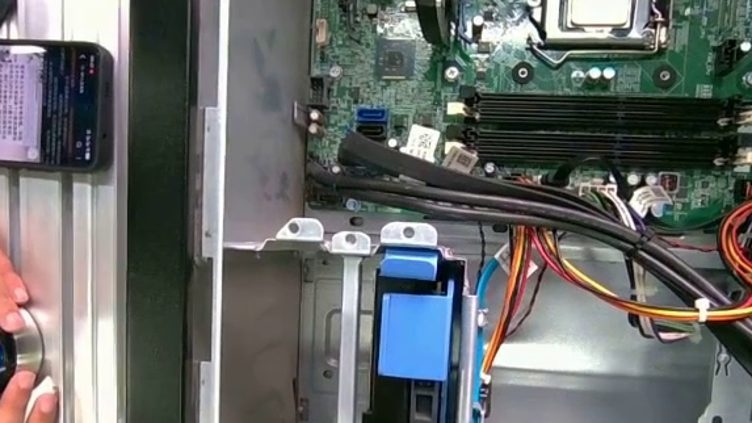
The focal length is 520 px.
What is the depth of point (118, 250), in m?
0.34
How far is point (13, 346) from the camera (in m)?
0.34
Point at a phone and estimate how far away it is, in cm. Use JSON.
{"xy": [46, 89], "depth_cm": 32.5}
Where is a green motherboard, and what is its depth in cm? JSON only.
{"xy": [376, 61], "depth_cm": 29.3}
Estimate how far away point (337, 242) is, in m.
0.16
